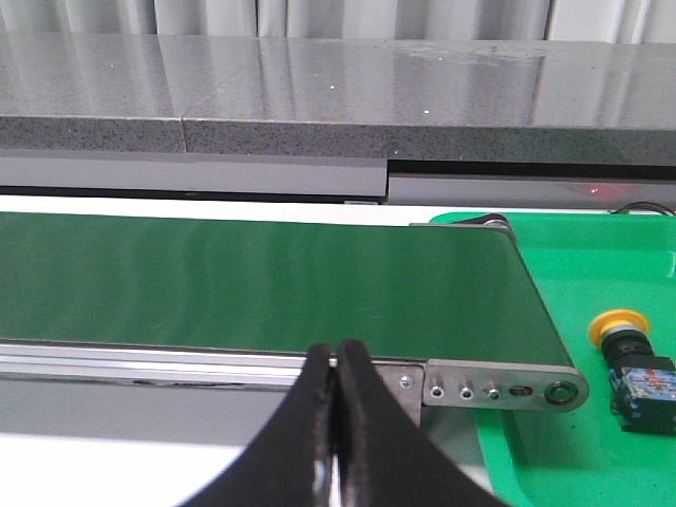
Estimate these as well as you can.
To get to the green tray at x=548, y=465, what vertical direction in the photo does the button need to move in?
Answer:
Down.
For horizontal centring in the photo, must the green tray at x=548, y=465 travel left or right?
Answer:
Left.
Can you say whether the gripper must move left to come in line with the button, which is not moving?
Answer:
No.
